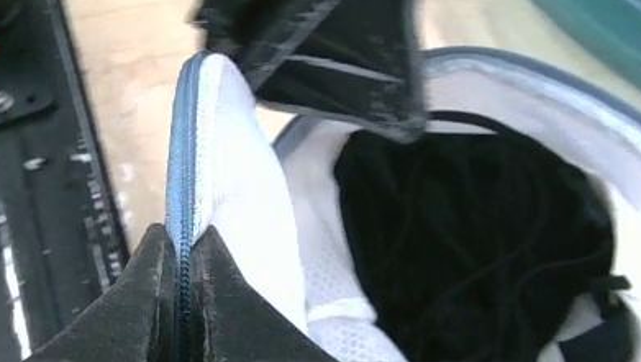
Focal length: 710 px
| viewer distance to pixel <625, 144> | 0.30 m |
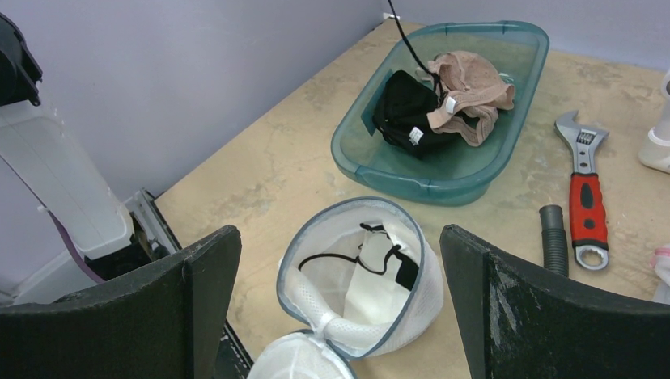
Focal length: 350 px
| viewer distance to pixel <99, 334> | 0.06 m |
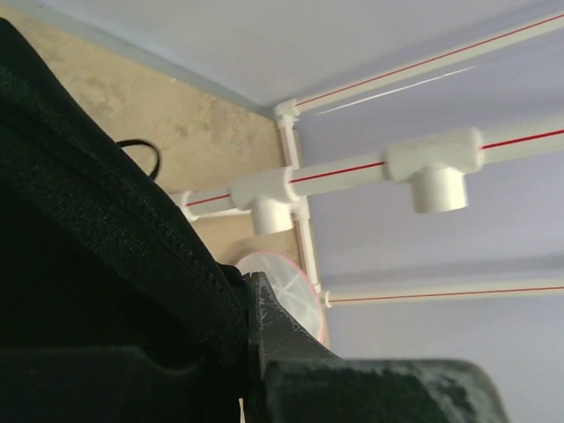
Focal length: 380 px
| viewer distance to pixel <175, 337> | 0.08 m |
